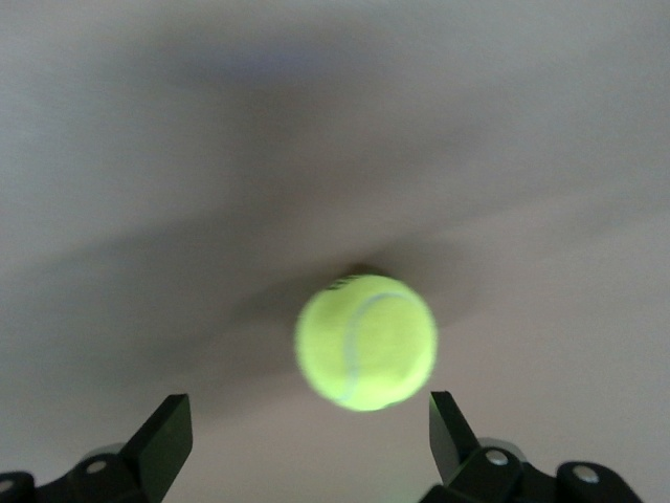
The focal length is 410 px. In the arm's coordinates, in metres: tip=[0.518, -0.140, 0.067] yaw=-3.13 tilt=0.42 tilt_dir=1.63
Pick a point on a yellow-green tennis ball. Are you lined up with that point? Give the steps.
Yellow-green tennis ball: at (366, 330)
Going straight down, the gripper lands at: (312, 343)
Gap right in the picture ≈ 0.025 m
Gap up in the picture ≈ 0.010 m
Picture right, in the arm's axes = (cos(yaw), sin(yaw)) = (cos(-3.13), sin(-3.13)) = (-1.000, -0.012)
Picture up, in the arm's axes = (-sin(yaw), cos(yaw)) = (0.012, -1.000)
Move = gap right × picture right + gap up × picture up = 0.025 × (-1.000, -0.012) + 0.010 × (0.012, -1.000) = (-0.025, -0.010) m
Target = tip + move = (0.518, -0.140) + (-0.025, -0.010) = (0.493, -0.150) m
Distance to move = √((-0.025)² + (-0.010)²) = 0.027 m
Lined up (within 0.02 m)? 0.027 ≥ 0.02, so no
